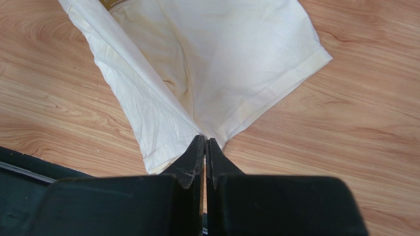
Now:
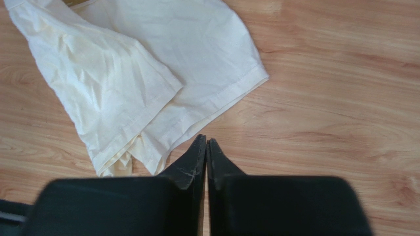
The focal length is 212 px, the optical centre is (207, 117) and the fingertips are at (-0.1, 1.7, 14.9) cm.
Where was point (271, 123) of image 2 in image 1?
[333, 115]
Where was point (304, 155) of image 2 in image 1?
[360, 152]
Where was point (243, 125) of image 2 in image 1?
[304, 113]
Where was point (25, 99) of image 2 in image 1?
[79, 58]
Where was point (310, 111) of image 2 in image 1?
[376, 107]
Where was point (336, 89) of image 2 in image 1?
[408, 88]
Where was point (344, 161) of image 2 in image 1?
[402, 164]
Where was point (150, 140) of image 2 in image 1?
[208, 131]
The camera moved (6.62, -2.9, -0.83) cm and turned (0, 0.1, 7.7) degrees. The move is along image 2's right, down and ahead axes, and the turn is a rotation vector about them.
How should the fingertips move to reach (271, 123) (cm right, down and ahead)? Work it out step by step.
Same point in image 1: (333, 115)
Lens distortion: small
Corrected for the turn = (333, 115) rotated by (0, -0.1, -7.7) degrees = (331, 98)
Parallax in x = 331 - 271 = 60 px
Pixels from centre = 331 - 207 = 124 px
Depth = (focal length * move right - pixels from centre * move ahead) / parallax = (212 * 6.62 - 124 * (-0.83)) / 60 = (1403.44 - (-102.92)) / 60 = 1506.36 / 60 = 25.1 cm
Right of the camera = (x - centre x) * depth / focal length = (271 - 207) * 25.1 / 212 = 7.6 cm
Down from the camera = (y - centre y) * depth / focal length = (123 - 117) * 25.1 / 212 = 0.7 cm
From the fingertips = (right, down, depth) - fingertips = (7.6, 0.7, 25.1) - (-0.1, 1.7, 14.9) = (7.7, -1.0, 10.2) cm
Would the fingertips close on that exact spot? no
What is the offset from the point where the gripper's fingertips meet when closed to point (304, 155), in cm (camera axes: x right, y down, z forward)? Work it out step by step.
Same point in image 1: (360, 152)
Lens distortion: small
Corrected for the turn = (360, 152) rotated by (0, -0.1, -7.7) degrees = (363, 131)
Parallax in x = 363 - 304 = 59 px
Pixels from centre = 363 - 207 = 156 px
Depth = (focal length * move right - pixels from centre * move ahead) / parallax = (212 * 6.62 - 156 * (-0.83)) / 59 = (1403.44 - (-129.48)) / 59 = 1532.92 / 59 = 26.0 cm
Right of the camera = (x - centre x) * depth / focal length = (304 - 207) * 26.0 / 212 = 11.9 cm
Down from the camera = (y - centre y) * depth / focal length = (155 - 117) * 26.0 / 212 = 4.7 cm
From the fingertips = (right, down, depth) - fingertips = (11.9, 4.7, 26.0) - (-0.1, 1.7, 14.9) = (12.0, 3.0, 11.1) cm
Would the fingertips close on that exact spot? no
